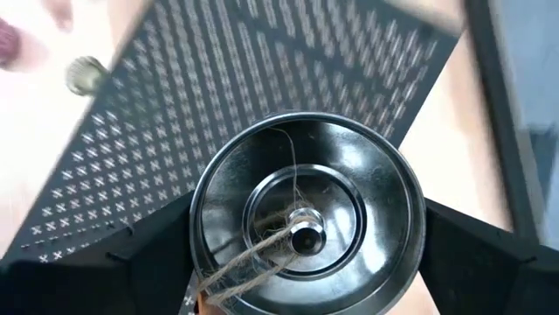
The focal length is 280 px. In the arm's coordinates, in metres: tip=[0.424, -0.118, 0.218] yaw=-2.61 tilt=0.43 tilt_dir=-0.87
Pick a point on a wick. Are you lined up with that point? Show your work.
Wick: pixel (271, 239)
Going straight down, the gripper lands at: (305, 205)
Error right in the image ≈ -0.011 m
Error up in the image ≈ -0.007 m
Image right, in the arm's axes = (cos(yaw), sin(yaw)) = (cos(-2.61), sin(-2.61)) = (-0.862, -0.507)
Image up, in the arm's axes = (-sin(yaw), cos(yaw)) = (0.507, -0.862)
Move = error right × image right + error up × image up = -0.011 × (-0.862, -0.507) + (-0.007) × (0.507, -0.862) = (0.006, 0.012) m
Goal = tip + move = (0.424, -0.118) + (0.006, 0.012) = (0.430, -0.106) m
Distance to move = √(0.006² + 0.012²) = 0.013 m
Lined up (within 0.02 m)? 0.013 < 0.02, so yes
